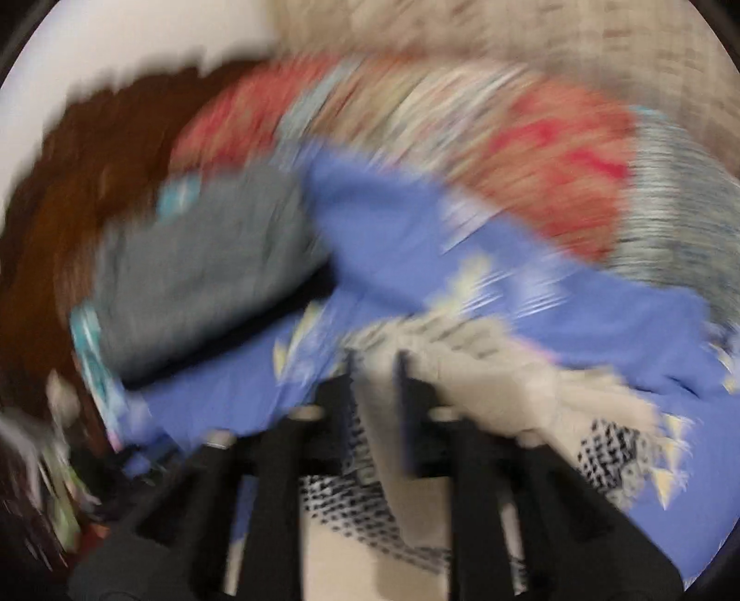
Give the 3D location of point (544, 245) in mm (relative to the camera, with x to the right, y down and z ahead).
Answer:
(233, -63, 337)

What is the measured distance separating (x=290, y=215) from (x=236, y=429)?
328 millimetres

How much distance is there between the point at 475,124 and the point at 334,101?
296mm

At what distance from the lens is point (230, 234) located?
37.4cm

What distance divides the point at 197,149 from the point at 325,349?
0.618 m

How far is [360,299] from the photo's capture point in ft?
1.413

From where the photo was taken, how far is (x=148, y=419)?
38.0 centimetres

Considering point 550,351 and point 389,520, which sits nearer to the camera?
point 389,520

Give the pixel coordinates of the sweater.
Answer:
[486, 383]

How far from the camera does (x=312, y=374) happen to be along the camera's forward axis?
39.3cm

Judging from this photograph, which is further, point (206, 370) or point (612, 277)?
point (206, 370)

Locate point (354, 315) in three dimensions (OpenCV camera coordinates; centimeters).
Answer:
(-3.0, 3.6, 43.3)

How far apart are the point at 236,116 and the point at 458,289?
653mm

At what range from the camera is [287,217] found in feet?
1.240

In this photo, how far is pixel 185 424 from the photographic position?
1.197 feet

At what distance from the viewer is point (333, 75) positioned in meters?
0.542

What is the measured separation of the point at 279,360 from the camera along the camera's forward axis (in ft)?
1.359

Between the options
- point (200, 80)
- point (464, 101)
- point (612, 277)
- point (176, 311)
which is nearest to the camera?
point (612, 277)
